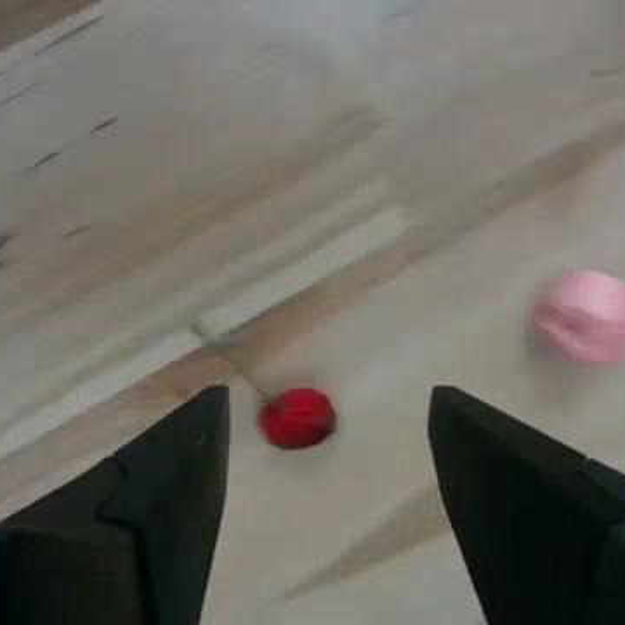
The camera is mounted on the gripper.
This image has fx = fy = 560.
> Let me know the depth of the red berry @ (297,419).
A: 2.2 cm B: 8.5 cm C: 16.6 cm D: 4.4 cm
C: 16.6 cm
> Before I do anything, I need to know how wide the red berry @ (297,419) is. Answer in centimetres.
2.4 cm
